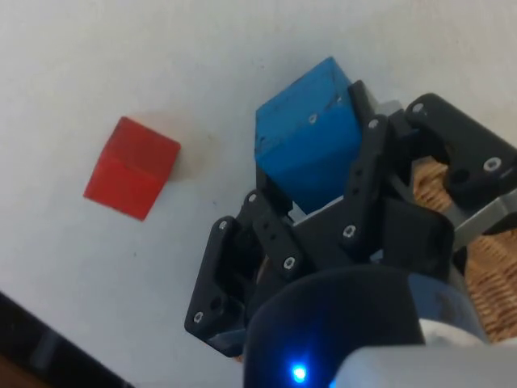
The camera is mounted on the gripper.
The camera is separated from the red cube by 13.7 inches.
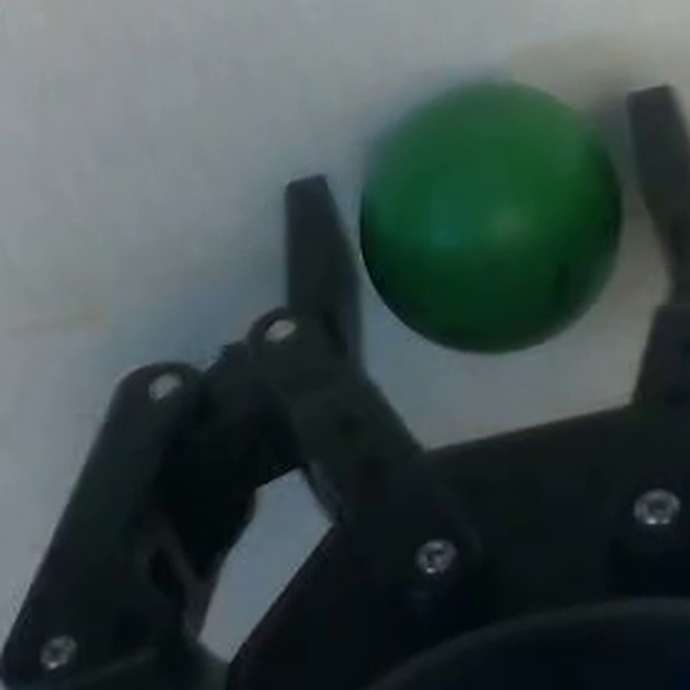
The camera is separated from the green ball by 9.3 inches.
